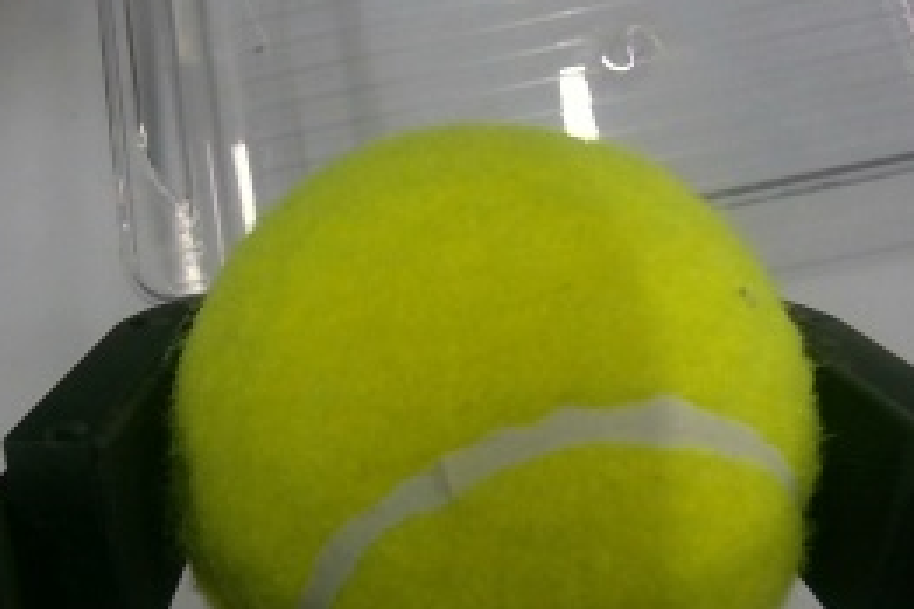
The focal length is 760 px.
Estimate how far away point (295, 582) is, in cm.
6.5
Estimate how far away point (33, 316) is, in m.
0.23
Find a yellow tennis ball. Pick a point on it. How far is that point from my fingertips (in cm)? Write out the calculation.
Where the fingertips would meet: at (475, 407), depth ≈ 11.2 cm
Yellow tennis ball: at (495, 421), depth ≈ 6.3 cm
Forward = object depth - fingertip depth = 6.3 - 11.2 = -4.9 cm
Right of the fingertips ≈ -0.2 cm
Down from the fingertips ≈ -0.2 cm
Distance = √(forward² + right² + down²) = √((-4.9)² + (-0.2)² + (-0.2)²) = 4.9 cm
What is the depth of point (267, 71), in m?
0.24
